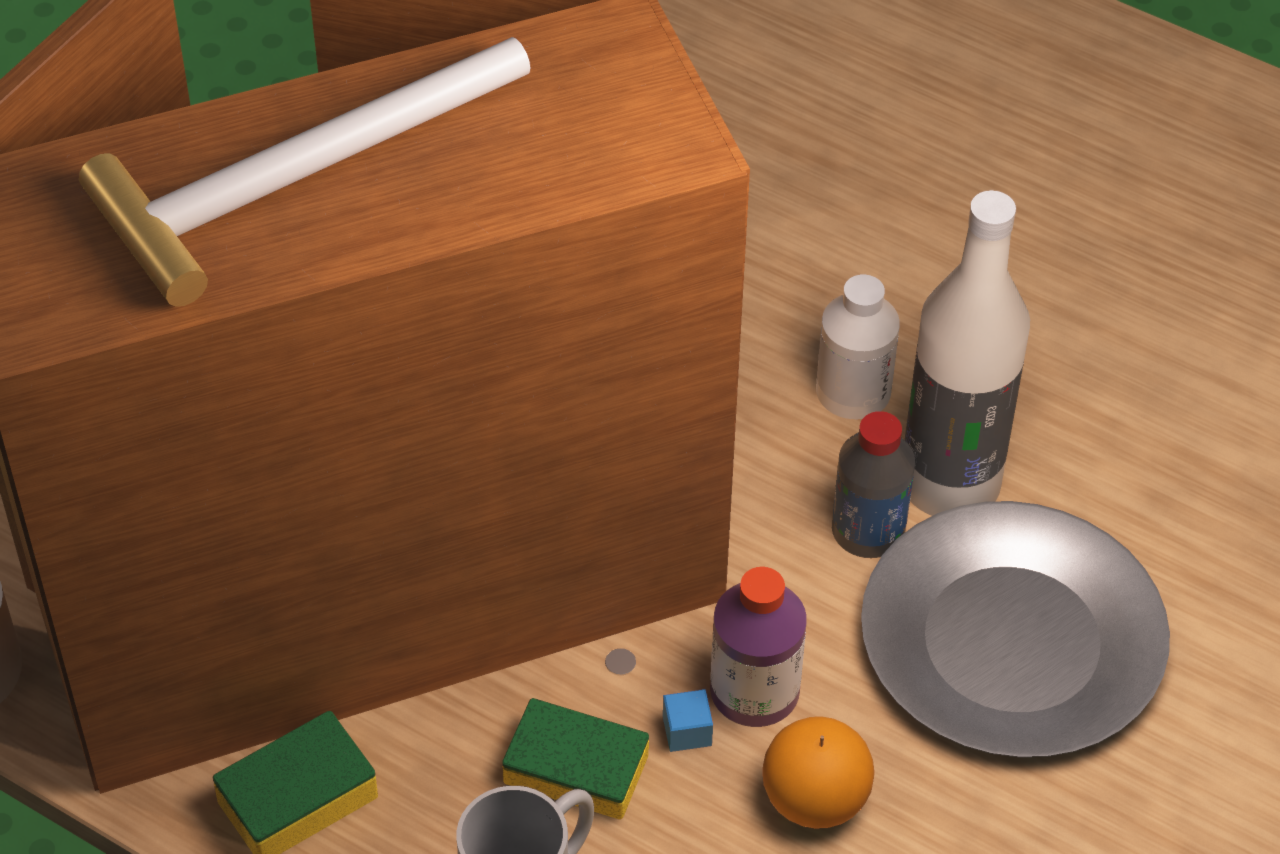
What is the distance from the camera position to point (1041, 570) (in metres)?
2.077

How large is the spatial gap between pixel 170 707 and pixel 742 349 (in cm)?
55.4

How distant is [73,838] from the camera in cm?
299.9

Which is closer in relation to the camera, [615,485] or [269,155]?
[269,155]

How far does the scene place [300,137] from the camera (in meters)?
1.690

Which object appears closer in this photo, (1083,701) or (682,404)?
(682,404)

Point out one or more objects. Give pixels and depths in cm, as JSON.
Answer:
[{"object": "sponge", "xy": [576, 756], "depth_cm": 194.8}, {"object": "coin", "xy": [620, 661], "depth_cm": 202.8}]

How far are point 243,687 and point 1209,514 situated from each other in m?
0.726

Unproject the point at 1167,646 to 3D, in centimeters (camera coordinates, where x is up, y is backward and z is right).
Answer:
(-15.6, -201.7, 37.4)

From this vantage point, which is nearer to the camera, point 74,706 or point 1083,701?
point 74,706

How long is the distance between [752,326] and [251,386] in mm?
623

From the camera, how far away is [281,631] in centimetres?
189.2

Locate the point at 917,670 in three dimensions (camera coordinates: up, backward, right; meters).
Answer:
(-0.173, -2.017, 0.197)

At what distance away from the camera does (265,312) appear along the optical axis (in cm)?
164.6

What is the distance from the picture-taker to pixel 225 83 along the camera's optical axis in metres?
3.688

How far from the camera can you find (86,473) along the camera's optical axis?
66.80 inches

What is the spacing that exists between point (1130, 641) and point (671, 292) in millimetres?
483

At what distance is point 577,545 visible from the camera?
1942 millimetres
